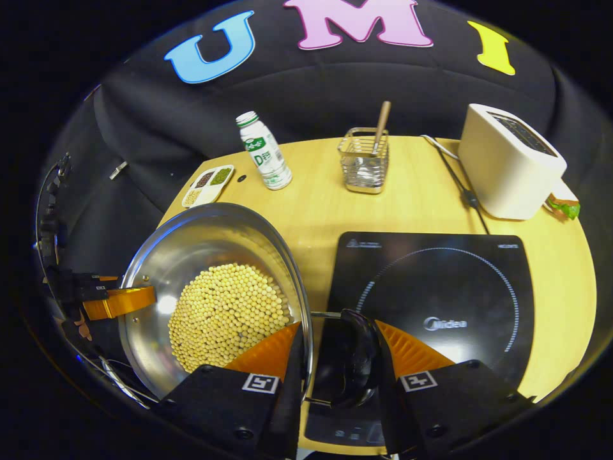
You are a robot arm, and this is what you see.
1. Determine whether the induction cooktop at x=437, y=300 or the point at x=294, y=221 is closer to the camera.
induction cooktop at x=437, y=300
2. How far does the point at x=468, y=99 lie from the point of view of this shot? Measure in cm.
35.9
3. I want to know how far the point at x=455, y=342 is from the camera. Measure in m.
0.144
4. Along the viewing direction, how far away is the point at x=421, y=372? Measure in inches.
2.1
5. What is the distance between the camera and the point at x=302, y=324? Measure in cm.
12.3
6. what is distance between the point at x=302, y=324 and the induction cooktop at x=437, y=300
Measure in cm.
15.9
